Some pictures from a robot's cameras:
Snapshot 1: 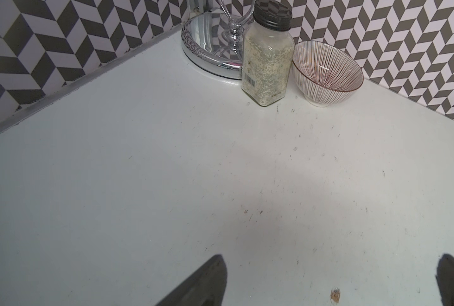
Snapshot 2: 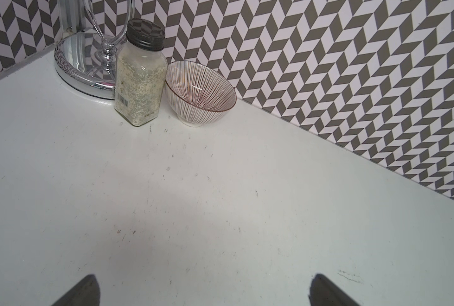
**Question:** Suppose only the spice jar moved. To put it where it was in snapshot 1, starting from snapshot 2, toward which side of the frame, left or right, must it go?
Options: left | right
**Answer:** right

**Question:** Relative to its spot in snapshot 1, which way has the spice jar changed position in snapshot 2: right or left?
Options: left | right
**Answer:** left

